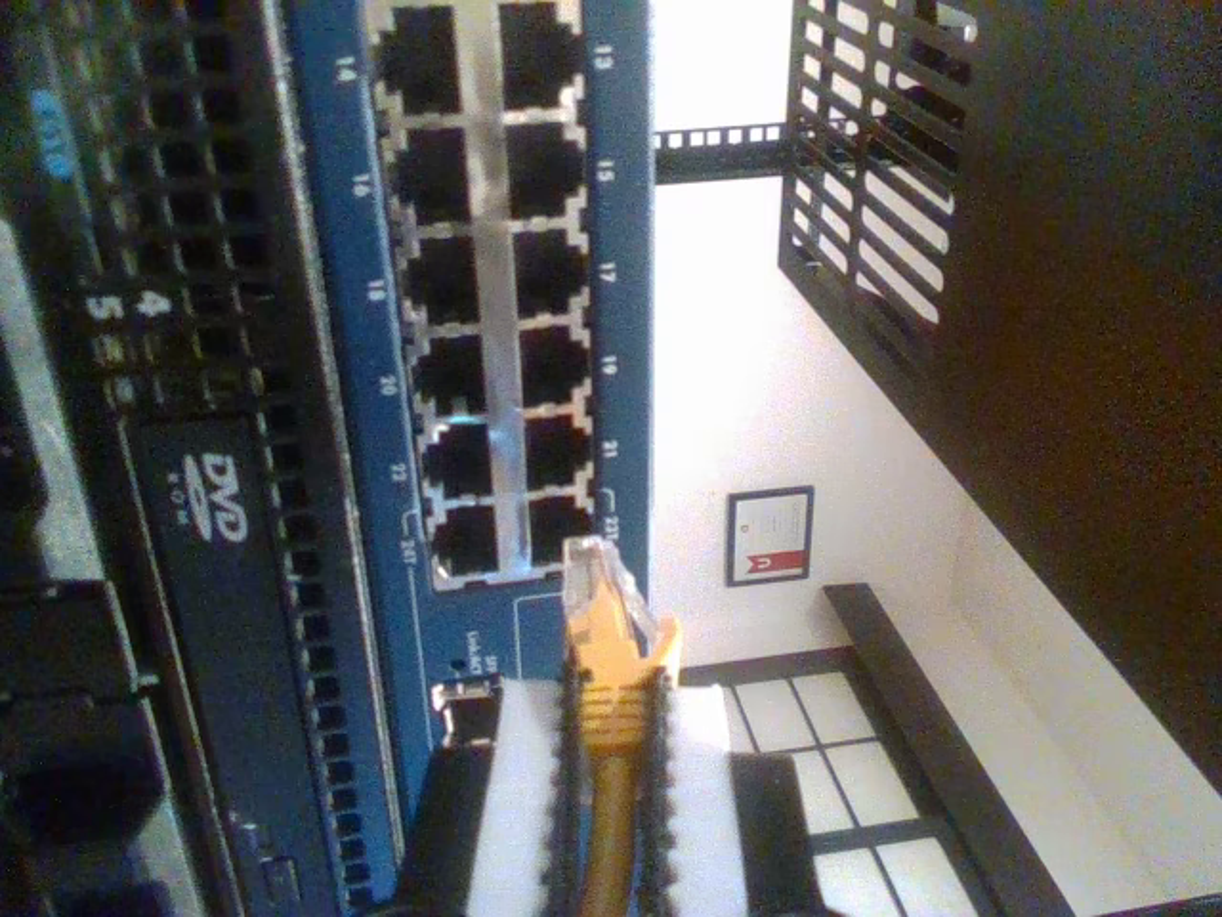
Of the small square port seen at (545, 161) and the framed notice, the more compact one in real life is the small square port.
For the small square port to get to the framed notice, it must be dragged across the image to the right.
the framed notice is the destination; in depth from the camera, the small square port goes farther
